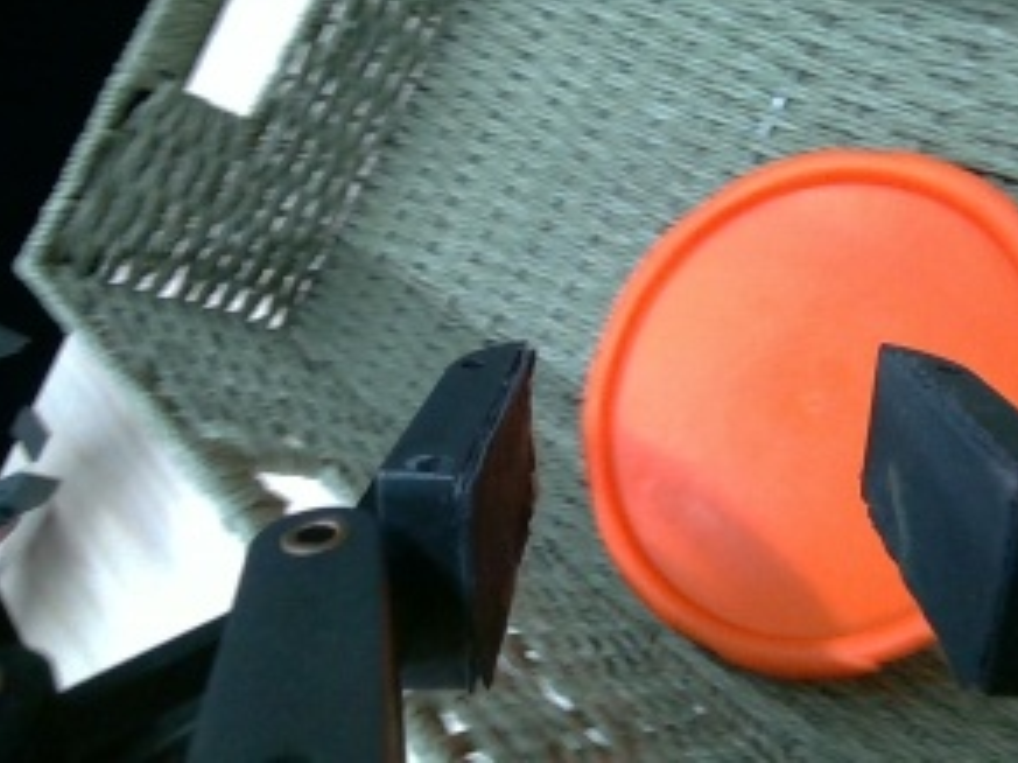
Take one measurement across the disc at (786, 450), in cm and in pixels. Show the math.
True size ≈ 15.0 cm
Opposite edges: (657, 615), (994, 186)
Size in the image = √((994 − 657)² + (615 − 186)²) = 546 px
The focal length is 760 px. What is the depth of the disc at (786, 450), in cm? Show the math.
Depth = focal length × true size / size in the image = 760 × 15.0 / 546 = 20.9 cm
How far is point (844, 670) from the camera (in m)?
0.192
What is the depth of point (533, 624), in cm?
21.5
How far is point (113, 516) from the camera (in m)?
0.436
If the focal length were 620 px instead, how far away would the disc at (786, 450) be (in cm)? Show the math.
Depth = focal length × true size / size in the image = 620 × 15.0 / 546 = 17.0 cm
